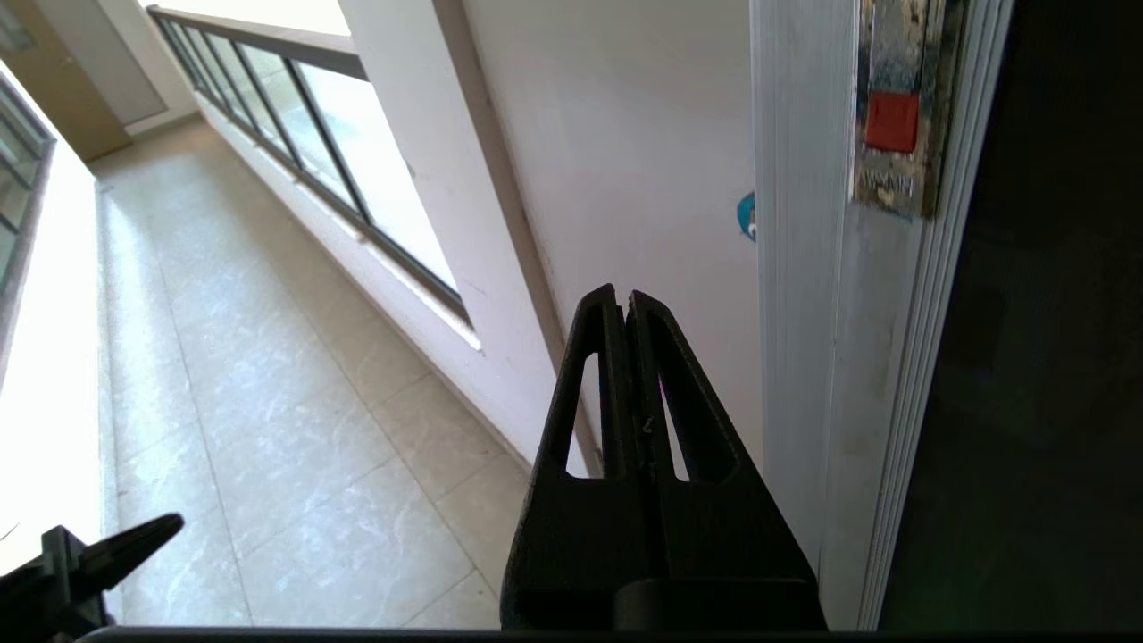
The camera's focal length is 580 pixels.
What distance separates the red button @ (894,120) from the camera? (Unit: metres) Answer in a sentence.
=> The camera is separated from the red button @ (894,120) by 0.152 metres.
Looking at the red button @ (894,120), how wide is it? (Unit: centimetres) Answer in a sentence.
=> The real width of the red button @ (894,120) is roughly 1.3 centimetres.
